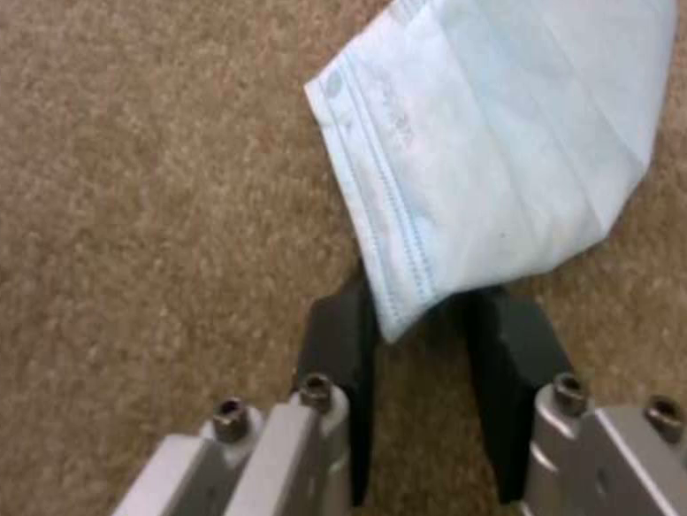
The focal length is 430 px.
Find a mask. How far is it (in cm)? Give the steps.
Position in the image: (507, 152)
Edges: (338, 182), (667, 77)
Apparent size = sqrt((667 - 338)^2 + (182 - 77)^2) = 345 px
True size: about 9.8 cm
Depth = focal length * true size / apparent size = 430 * 9.8 / 345 = 12.2 cm
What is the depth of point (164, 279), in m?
0.12
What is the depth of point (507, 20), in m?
0.13
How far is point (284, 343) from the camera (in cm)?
11.9
